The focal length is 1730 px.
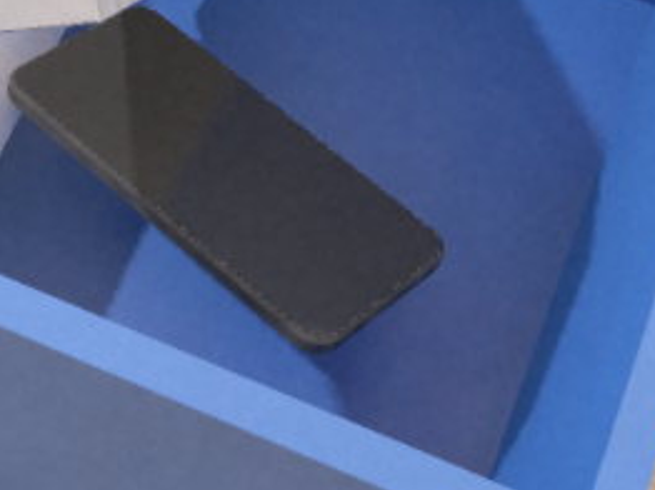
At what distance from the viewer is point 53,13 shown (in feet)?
1.446

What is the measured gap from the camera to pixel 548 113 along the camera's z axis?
66.5 centimetres

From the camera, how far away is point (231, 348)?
0.614 metres

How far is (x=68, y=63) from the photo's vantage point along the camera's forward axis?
23.04 inches

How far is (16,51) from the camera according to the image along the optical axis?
1.909 ft

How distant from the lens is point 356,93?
2.163 ft
